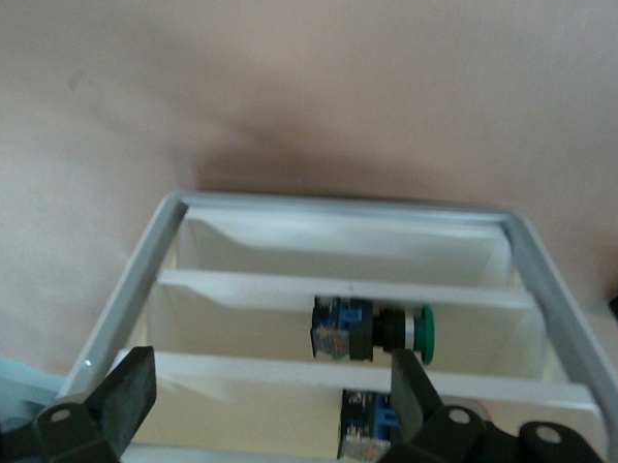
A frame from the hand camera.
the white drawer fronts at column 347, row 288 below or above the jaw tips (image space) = above
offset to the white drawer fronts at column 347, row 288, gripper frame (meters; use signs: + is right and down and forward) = (+0.04, -0.01, +0.10)
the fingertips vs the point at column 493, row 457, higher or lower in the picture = higher
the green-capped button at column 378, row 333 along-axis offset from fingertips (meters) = 0.09
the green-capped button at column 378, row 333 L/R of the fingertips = right
